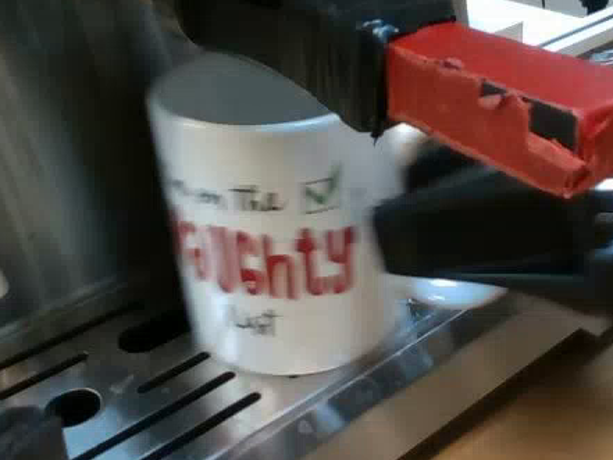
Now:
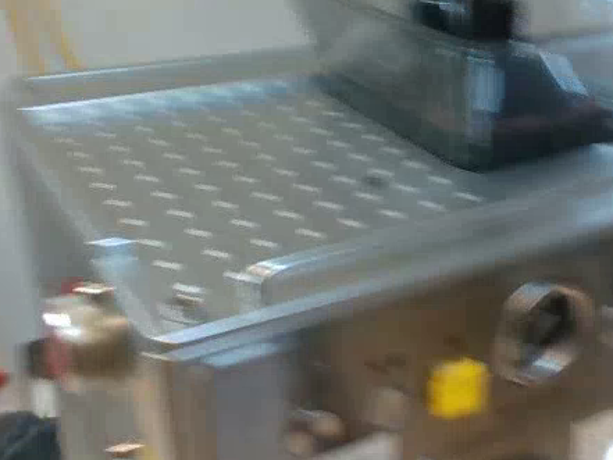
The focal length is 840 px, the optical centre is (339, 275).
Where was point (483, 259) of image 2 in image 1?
out of view
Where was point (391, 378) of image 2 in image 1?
out of view
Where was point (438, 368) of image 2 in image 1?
out of view
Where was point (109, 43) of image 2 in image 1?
out of view
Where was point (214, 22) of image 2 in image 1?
out of view
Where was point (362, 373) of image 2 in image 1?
out of view
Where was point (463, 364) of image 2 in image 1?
out of view
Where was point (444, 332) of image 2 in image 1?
out of view
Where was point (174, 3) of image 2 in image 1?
out of view
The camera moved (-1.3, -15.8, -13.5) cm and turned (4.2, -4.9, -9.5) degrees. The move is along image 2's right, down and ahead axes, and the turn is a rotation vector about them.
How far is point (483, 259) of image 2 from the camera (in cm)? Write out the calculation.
Same point in image 1: out of view, so can't triangulate
Depth ≈ 31.6 cm
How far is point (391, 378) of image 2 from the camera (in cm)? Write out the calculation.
Same point in image 1: out of view, so can't triangulate
Depth ≈ 31.8 cm
